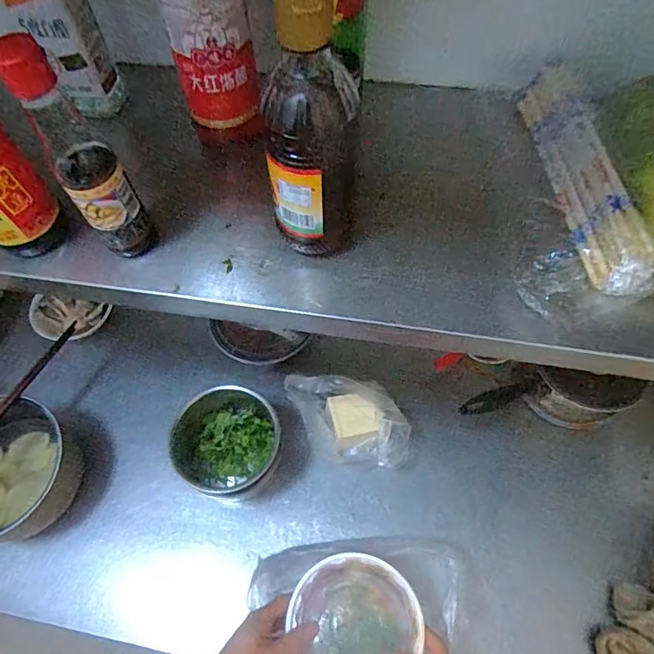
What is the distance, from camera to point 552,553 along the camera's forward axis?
2.134ft

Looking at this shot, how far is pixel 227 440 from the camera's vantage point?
26.62 inches

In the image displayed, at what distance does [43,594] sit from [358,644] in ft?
1.51

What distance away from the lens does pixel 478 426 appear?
73.3 centimetres

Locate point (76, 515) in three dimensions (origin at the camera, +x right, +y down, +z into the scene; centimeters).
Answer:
(-38.7, 29.3, 66.9)

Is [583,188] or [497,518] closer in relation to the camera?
[583,188]

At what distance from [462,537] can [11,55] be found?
70.7 cm

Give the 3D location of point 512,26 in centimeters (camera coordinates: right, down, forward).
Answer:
(17.6, -28.3, 48.7)

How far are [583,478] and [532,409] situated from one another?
12.6 cm

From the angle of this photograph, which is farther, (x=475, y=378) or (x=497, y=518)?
(x=475, y=378)

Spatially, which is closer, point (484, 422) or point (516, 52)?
point (516, 52)

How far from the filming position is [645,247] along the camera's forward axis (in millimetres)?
368

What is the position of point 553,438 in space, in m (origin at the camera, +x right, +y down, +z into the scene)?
(0.363, 0.184, 0.746)

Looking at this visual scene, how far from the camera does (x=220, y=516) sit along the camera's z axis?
2.187 feet

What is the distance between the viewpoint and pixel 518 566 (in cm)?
63.8

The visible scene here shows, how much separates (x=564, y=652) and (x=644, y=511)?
236 mm

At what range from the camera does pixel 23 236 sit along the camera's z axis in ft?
1.33

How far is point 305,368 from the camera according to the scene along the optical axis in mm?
749

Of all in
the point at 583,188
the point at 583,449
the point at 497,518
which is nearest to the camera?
the point at 583,188

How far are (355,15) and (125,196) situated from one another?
0.24 meters

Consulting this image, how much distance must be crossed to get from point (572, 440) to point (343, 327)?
41.0 centimetres

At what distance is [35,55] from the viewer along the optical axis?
0.944 feet

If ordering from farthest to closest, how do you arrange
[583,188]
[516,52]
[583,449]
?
[583,449]
[516,52]
[583,188]
